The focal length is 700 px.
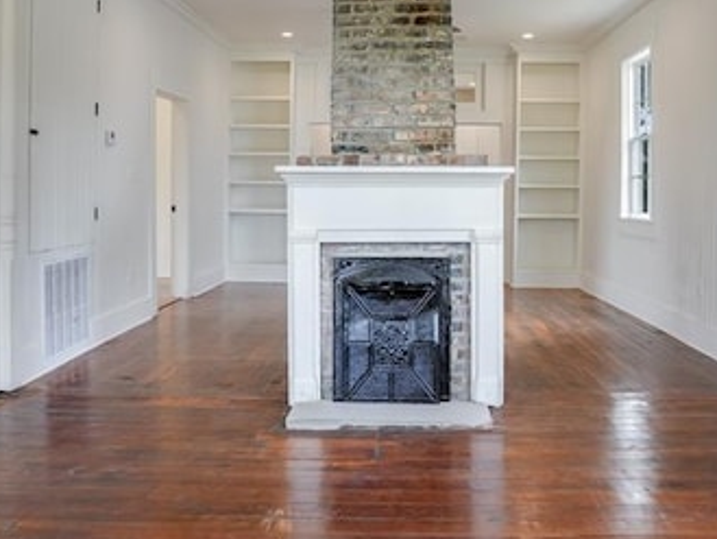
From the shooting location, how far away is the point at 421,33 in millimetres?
3851

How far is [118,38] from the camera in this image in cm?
557

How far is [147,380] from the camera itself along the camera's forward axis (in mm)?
4459

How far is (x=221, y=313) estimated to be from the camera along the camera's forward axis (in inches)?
266

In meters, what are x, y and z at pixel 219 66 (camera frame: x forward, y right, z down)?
(8.21, -1.64, -2.41)

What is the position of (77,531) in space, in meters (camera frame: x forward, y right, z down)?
(2.55, -0.97, 0.90)

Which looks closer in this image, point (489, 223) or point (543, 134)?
point (489, 223)

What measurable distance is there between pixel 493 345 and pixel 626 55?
14.3ft

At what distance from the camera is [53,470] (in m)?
3.10

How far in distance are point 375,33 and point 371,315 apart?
158cm

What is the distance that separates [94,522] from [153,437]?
87 cm

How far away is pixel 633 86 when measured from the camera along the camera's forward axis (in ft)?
22.8

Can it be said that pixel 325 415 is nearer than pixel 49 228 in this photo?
Yes

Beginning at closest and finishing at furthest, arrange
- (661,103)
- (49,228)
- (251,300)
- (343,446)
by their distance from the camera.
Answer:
(343,446), (49,228), (661,103), (251,300)

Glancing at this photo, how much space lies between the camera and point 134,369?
4710 millimetres

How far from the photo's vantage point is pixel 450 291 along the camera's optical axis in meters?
3.91

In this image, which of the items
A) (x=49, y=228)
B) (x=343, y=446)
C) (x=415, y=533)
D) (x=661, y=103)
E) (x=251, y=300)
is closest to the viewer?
(x=415, y=533)

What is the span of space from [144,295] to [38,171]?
205 cm

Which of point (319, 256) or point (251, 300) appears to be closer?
point (319, 256)

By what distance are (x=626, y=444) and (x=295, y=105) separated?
21.2ft

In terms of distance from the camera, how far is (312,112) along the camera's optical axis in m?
8.77

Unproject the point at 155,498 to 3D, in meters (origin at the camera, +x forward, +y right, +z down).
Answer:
(2.81, -0.78, 0.87)

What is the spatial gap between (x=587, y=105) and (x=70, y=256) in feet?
19.7
